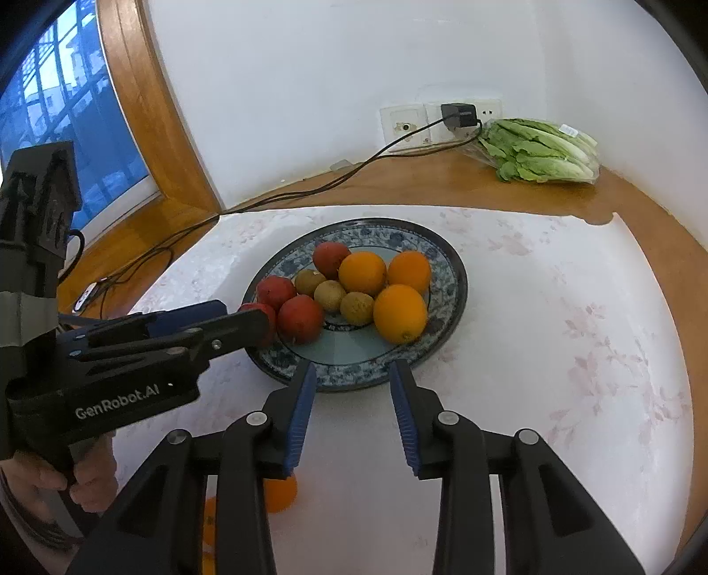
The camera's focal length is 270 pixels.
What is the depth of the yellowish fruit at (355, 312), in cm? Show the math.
Actual span ≈ 2.3 cm
Opposite edges: (355, 325), (357, 292)
Apparent span = √((357 − 355)² + (325 − 292)²) = 33 px
Distance from the camera = focal length × actual span ÷ apparent span = 270 × 2.3 ÷ 33 = 18.8 cm
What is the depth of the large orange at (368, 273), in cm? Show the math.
Actual span ≈ 3.5 cm
Opposite edges: (339, 268), (385, 277)
Apparent span = √((385 − 339)² + (277 − 268)²) = 47 px
Distance from the camera = focal length × actual span ÷ apparent span = 270 × 3.5 ÷ 47 = 20.1 cm
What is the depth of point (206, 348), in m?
0.108
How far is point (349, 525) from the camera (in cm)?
10.5
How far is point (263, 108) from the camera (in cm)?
36.0
